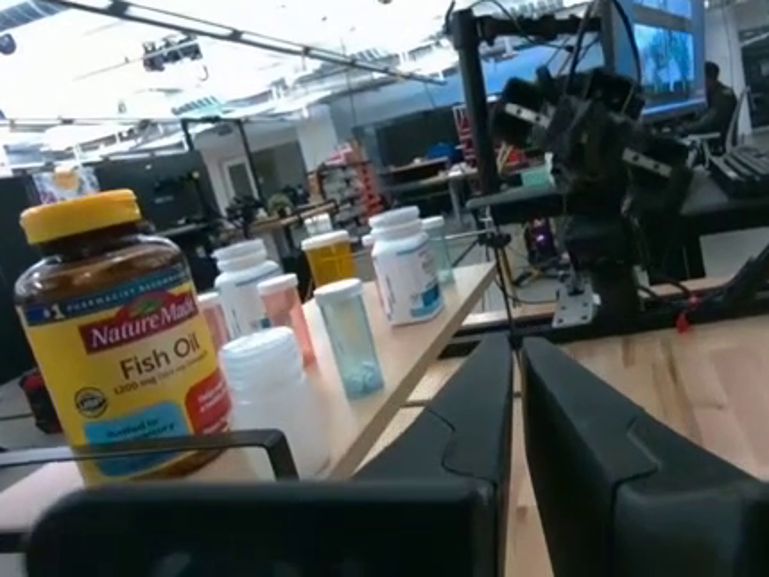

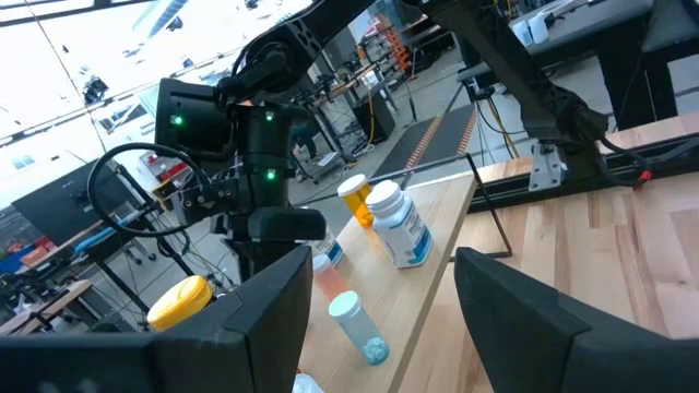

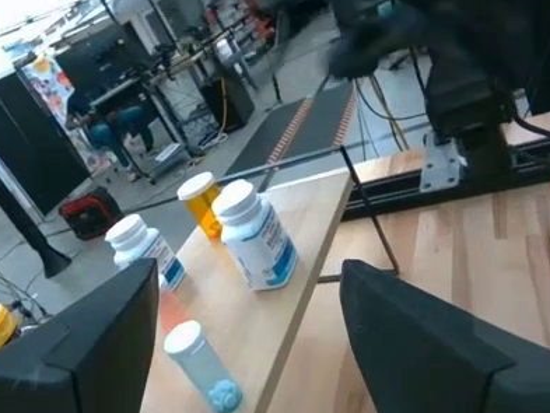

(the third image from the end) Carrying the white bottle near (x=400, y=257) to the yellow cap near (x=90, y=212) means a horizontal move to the left in the frame.
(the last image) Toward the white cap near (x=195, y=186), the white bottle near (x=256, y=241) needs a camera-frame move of 5cm left, 5cm up and 14cm forward.
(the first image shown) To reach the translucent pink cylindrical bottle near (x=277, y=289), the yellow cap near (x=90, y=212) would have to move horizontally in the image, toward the right.
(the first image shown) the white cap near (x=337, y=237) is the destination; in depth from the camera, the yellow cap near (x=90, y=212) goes farther
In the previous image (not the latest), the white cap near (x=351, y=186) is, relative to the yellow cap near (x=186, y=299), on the right.
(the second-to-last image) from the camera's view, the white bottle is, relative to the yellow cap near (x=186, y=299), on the right.
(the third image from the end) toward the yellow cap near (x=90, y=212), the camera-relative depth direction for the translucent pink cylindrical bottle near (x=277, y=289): closer
